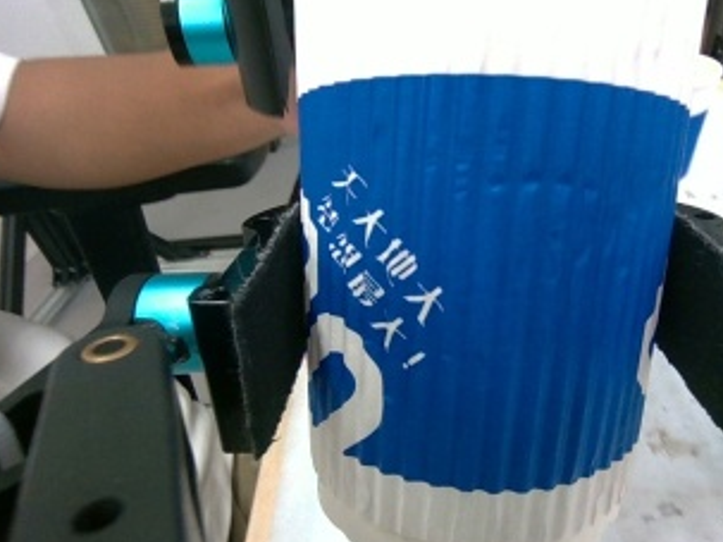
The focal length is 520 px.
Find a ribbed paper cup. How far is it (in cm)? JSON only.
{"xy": [495, 94], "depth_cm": 6.5}
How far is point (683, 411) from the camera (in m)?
0.24
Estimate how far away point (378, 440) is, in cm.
8.0
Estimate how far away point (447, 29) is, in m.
0.06
